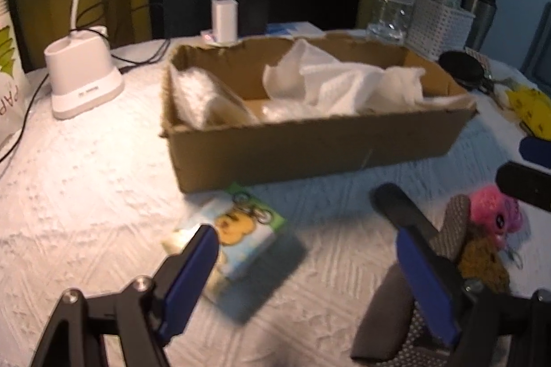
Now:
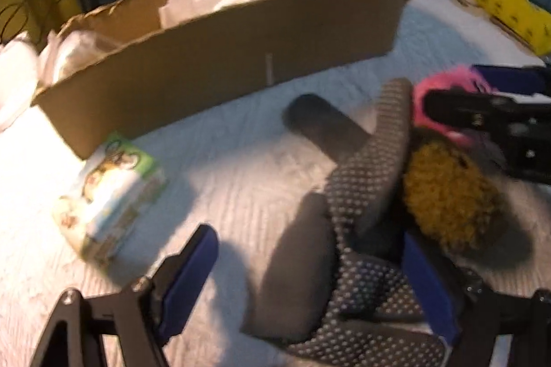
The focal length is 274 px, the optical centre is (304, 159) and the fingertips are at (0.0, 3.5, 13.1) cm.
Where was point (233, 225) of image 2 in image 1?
[337, 278]
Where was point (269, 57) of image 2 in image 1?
[370, 152]
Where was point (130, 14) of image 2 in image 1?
[237, 61]
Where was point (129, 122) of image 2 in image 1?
[243, 175]
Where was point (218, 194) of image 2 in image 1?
[324, 253]
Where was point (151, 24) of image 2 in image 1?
[256, 76]
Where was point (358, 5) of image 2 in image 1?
[439, 123]
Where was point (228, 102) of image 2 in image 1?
[326, 176]
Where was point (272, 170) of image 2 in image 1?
[365, 240]
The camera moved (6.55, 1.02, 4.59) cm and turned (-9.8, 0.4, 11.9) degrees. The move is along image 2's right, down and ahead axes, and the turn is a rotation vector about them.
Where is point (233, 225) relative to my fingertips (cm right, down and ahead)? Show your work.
Same point in image 1: (337, 278)
Lens distortion: small
With the camera's turn undone = (337, 278) rotated by (9.8, -0.4, -11.9) degrees = (351, 217)
Disparity in x = 351 − 233 = 118 px
Pixels from centre = 351 − 304 = 47 px
Depth = (focal length × move right − pixels from centre × move ahead) ÷ disparity = (274 × 6.55 − 47 × 4.59) ÷ 118 = (1794.7 − 215.73) ÷ 118 = 1578.97 ÷ 118 = 13.4 cm
Right of the camera ≈ -3.6 cm
Down from the camera ≈ 3.4 cm
From the fingertips = (right, down, depth) − fingertips = (-3.6, 3.4, 13.4) − (0.0, 3.5, 13.1) = (-3.6, -0.1, 0.3) cm
Would the fingertips close on that exact spot? maybe
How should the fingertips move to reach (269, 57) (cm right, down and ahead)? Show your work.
Same point in image 1: (370, 152)
Lens distortion: small
With the camera's turn undone = (370, 152) rotated by (9.8, -0.4, -11.9) degrees = (362, 91)
Disparity in x = 362 − 269 = 93 px
Pixels from centre = 362 − 304 = 58 px
Depth = (focal length × move right − pixels from centre × move ahead) ÷ disparity = (274 × 6.55 − 58 × 4.59) ÷ 93 = (1794.7 − 266.22) ÷ 93 = 1528.48 ÷ 93 = 16.4 cm
Right of the camera ≈ -2.2 cm
Down from the camera ≈ -6.4 cm
From the fingertips = (right, down, depth) − fingertips = (-2.2, -6.4, 16.4) − (0.0, 3.5, 13.1) = (-2.2, -9.9, 3.3) cm
Would the fingertips close on that exact spot? no
